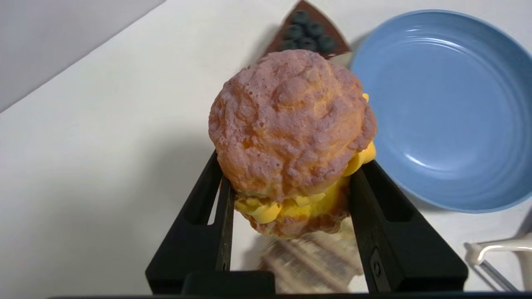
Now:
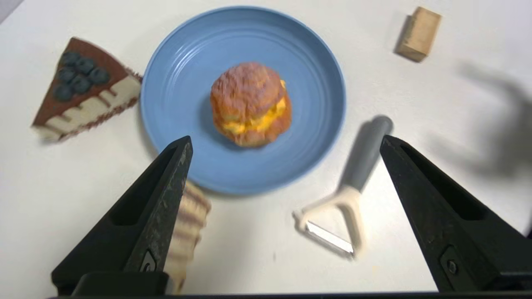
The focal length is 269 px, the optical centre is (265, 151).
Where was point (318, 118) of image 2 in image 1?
[513, 153]
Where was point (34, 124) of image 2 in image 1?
hidden
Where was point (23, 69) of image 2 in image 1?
[224, 16]
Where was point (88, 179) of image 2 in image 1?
hidden
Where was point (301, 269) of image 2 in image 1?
out of view
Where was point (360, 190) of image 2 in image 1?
out of view
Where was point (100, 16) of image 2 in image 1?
out of view
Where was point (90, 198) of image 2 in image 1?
hidden
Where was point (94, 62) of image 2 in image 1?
[323, 29]
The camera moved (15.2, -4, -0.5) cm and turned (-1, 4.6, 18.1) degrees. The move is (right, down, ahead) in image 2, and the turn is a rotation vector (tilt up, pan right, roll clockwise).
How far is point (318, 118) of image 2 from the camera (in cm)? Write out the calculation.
In image 1: (513, 153)
Lens distortion: small
Without the rotation = (513, 153) rotated by (1, -4.6, -18.1) degrees = (465, 79)
Disparity in x = 465 - 318 = 147 px
Pixels from centre = 465 - 265 = 200 px
Depth = (focal length * move right - pixels from centre * move ahead) / disparity = (269 * 15.2 - 200 * (-0.5)) / 147 = (4088.8 - (-100)) / 147 = 4188.8 / 147 = 28.5 cm
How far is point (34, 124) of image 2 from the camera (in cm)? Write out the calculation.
In image 1: hidden, so can't triangulate
Estimated depth: about 23.2 cm
